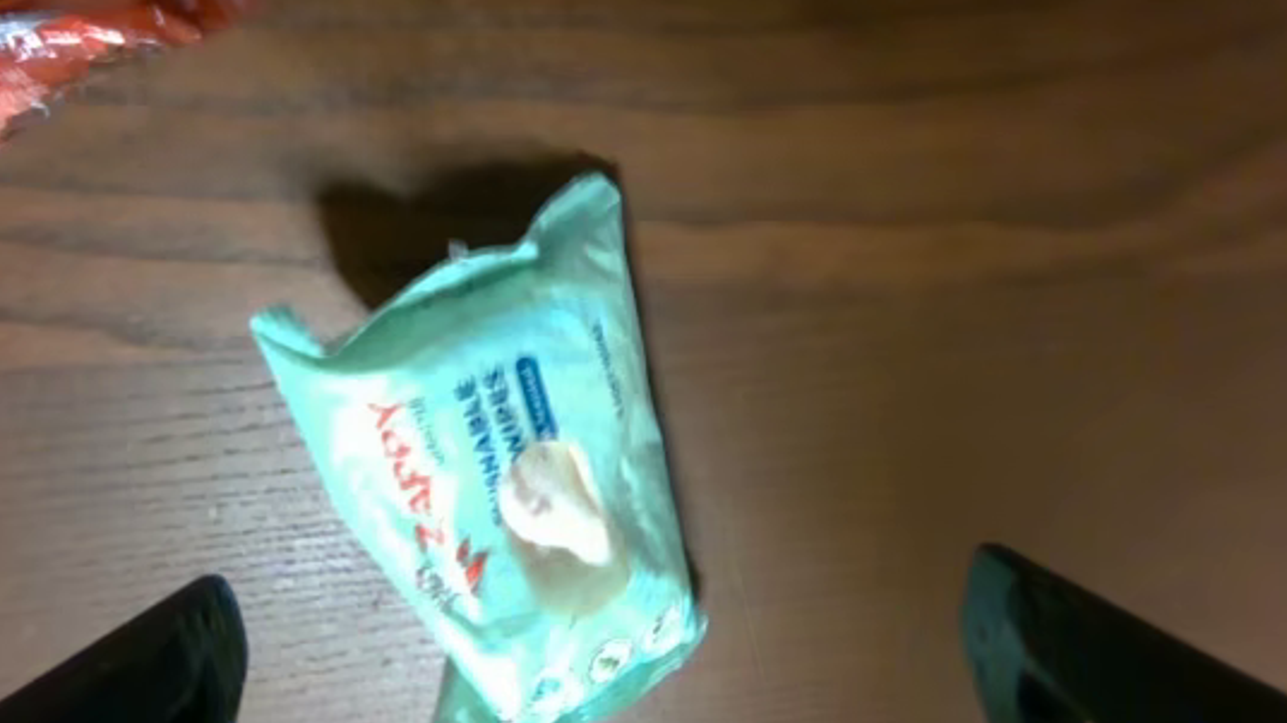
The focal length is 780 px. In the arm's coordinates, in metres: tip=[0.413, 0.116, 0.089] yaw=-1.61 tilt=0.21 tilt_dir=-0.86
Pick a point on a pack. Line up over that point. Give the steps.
Pack: at (493, 503)
Going straight down, the gripper lands at: (535, 443)
Error right in the picture ≈ -0.009 m
Error up in the picture ≈ -0.010 m
Picture right, in the arm's axes = (cos(yaw), sin(yaw)) = (cos(-1.61), sin(-1.61)) = (-0.039, -0.999)
Picture up, in the arm's axes = (-sin(yaw), cos(yaw)) = (0.999, -0.039)
Move = error right × picture right + error up × picture up = -0.009 × (-0.039, -0.999) + (-0.010) × (0.999, -0.039) = (-0.010, 0.009) m
Target = tip + move = (0.413, 0.116) + (-0.010, 0.009) = (0.403, 0.125) m
Length of the move = √((-0.010)² + 0.009²) = 0.013 m
Lined up to begin with (within 0.02 m)? 0.013 < 0.02, so yes
